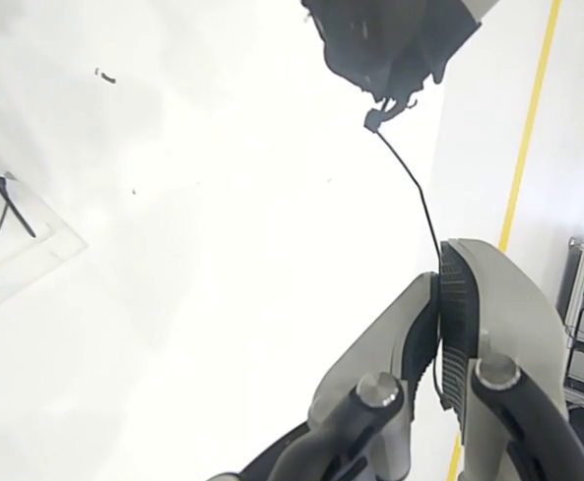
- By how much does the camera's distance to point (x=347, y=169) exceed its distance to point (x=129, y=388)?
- 9.0 centimetres.
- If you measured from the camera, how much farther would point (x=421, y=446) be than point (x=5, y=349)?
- 165.5 centimetres.
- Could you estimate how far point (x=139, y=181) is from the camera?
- 38.1 centimetres.
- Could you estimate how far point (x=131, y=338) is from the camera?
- 40.0 centimetres.
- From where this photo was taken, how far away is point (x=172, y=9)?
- 37.0 centimetres.
